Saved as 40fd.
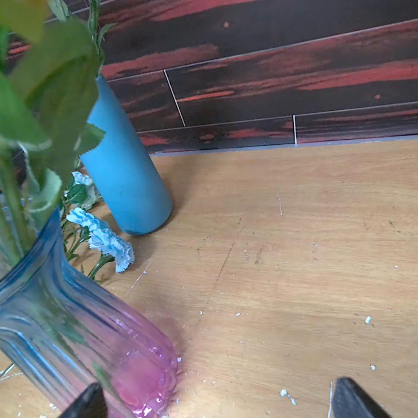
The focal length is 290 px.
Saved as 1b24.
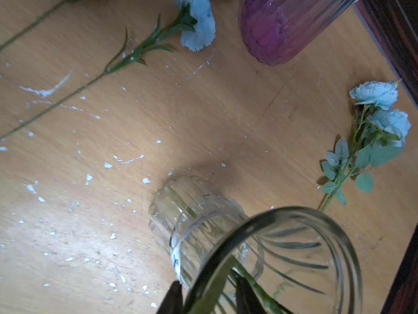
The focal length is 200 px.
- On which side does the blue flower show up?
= right
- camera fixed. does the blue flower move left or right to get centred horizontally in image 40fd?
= right
